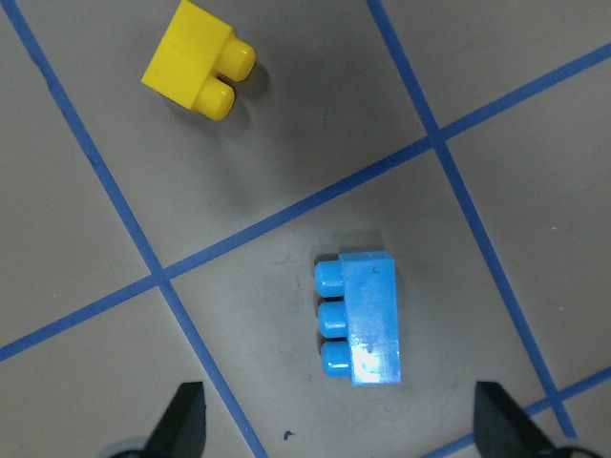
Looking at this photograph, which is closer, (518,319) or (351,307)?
(351,307)

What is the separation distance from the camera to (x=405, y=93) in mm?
333

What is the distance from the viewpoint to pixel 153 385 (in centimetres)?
36.1

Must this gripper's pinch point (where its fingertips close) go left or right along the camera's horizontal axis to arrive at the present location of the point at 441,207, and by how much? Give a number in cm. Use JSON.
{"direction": "right", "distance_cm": 9.2}

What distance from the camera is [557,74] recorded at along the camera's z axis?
333 mm

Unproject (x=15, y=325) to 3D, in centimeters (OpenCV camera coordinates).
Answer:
(-23.3, 7.6, 35.2)

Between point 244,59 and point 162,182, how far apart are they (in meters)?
0.11

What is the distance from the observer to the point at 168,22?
321 millimetres

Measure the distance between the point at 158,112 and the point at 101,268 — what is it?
129mm

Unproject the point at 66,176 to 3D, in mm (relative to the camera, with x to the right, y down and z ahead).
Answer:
(-184, -41, 336)

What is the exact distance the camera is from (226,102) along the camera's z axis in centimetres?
30.9

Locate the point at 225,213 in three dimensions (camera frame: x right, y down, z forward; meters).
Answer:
(-0.064, -0.014, 0.343)

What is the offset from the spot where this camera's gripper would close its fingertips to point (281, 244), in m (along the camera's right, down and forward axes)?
(-0.033, -0.047, 0.187)

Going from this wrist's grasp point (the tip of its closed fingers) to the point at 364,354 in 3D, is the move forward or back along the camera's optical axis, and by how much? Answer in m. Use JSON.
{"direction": "forward", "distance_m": 0.167}

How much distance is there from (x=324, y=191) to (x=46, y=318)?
0.795 feet

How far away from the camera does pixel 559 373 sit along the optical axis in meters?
0.37

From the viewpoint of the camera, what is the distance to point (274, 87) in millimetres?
330

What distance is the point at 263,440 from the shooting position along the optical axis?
0.37 m

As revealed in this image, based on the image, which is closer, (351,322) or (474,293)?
(351,322)

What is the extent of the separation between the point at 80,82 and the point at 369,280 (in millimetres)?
258

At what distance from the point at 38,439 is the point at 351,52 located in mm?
401

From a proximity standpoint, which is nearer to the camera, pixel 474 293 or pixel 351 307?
pixel 351 307

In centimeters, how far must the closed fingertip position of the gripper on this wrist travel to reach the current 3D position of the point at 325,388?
21.8

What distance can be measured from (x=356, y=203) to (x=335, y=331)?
99 mm

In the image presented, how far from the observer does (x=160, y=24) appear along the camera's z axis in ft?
1.05
